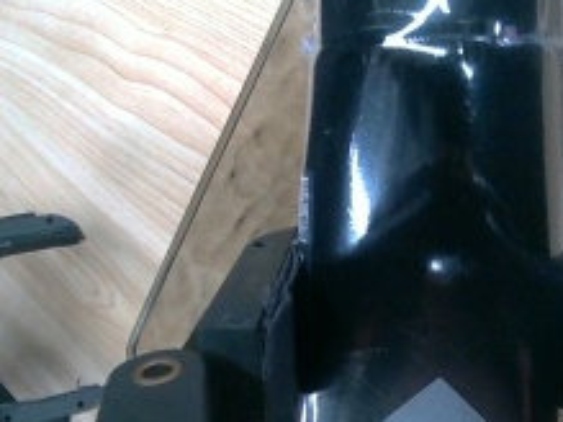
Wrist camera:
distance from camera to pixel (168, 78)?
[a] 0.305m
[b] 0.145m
[a]
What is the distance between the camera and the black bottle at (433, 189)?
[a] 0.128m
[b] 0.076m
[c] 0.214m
[b]
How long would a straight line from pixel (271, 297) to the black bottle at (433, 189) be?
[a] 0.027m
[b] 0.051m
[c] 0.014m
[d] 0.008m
[a]
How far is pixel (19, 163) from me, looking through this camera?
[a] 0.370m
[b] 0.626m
[a]
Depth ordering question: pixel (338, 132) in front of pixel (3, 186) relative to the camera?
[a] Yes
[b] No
[a]
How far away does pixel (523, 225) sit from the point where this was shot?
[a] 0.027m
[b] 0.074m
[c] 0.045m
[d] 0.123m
[b]
